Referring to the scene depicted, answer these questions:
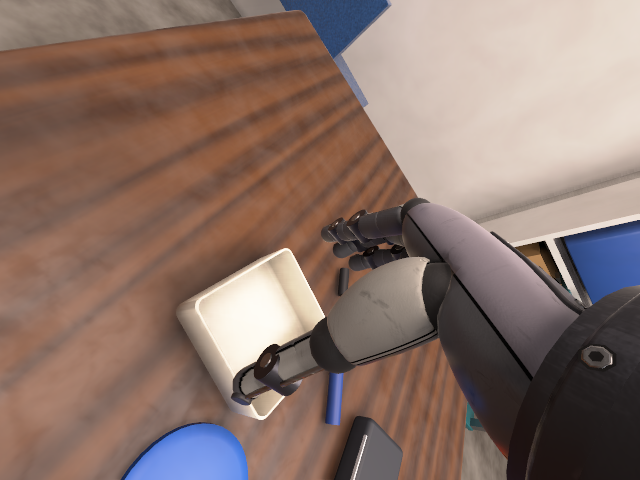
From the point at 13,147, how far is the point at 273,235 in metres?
0.261

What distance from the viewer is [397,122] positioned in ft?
5.435

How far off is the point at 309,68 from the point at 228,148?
0.314 metres

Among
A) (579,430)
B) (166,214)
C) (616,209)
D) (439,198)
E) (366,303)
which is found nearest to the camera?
(579,430)

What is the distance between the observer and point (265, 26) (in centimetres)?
51.8

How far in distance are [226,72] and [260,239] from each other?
0.258 metres

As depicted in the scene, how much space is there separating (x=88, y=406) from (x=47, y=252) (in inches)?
5.07

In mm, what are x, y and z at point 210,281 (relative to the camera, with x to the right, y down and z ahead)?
(-124, 47, 322)

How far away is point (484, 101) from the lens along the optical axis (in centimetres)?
141.7

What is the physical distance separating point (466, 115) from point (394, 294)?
67.97 inches

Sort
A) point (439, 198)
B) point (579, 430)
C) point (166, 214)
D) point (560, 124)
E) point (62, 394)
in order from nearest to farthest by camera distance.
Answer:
1. point (579, 430)
2. point (62, 394)
3. point (166, 214)
4. point (560, 124)
5. point (439, 198)

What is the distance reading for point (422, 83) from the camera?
1.484m

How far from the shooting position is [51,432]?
0.210m

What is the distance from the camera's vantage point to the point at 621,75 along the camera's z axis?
1167 mm

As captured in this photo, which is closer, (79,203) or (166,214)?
(79,203)

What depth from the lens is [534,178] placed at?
1530mm

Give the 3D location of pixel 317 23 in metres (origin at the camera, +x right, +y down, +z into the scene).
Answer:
(-0.010, -0.874, 1.151)

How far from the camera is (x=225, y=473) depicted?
0.270 meters

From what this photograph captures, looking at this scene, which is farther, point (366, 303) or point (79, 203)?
point (79, 203)

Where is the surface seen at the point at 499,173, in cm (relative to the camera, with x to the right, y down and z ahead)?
(100.0, -37.0, 158.9)

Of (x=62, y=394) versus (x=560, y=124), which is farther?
(x=560, y=124)

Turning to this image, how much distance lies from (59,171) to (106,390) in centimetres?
19.5

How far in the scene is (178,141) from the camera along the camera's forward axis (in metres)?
0.341
